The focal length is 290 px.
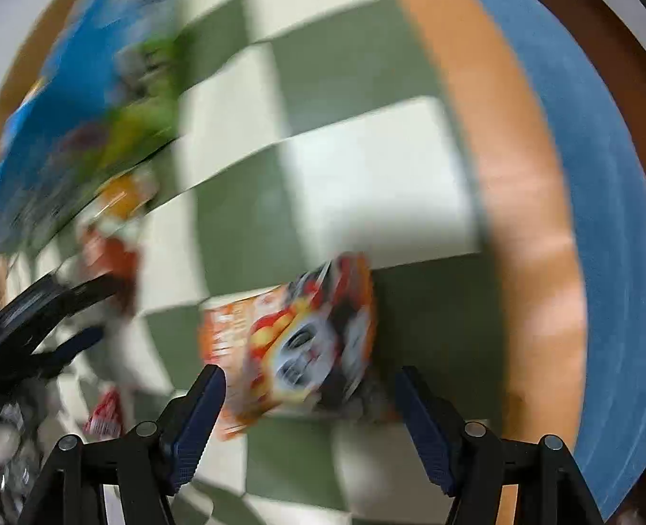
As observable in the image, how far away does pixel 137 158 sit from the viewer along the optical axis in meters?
0.194

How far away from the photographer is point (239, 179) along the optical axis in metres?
0.157

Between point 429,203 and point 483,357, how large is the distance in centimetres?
7.6

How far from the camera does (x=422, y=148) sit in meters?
0.120

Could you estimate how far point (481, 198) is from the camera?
0.114m

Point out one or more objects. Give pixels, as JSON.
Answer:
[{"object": "orange panda snack packet", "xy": [297, 341]}, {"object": "small red-and-white packet", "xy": [107, 413]}, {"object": "blue cover", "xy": [607, 208]}]

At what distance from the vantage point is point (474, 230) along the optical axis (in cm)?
11.7

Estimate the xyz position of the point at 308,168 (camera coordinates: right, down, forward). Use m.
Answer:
(-0.007, -0.047, 0.141)

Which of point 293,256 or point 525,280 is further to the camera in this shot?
point 293,256

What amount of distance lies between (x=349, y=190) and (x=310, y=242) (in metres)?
0.032

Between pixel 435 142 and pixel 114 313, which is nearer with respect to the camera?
pixel 435 142

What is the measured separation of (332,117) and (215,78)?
0.092m

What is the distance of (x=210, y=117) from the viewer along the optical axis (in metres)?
0.161

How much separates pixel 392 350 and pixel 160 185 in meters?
0.186

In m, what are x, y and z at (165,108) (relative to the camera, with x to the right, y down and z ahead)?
(-0.110, -0.113, 0.170)

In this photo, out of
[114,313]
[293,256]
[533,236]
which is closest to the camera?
[533,236]

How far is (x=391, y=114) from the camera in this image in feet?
0.401

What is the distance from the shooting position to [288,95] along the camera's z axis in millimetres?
139
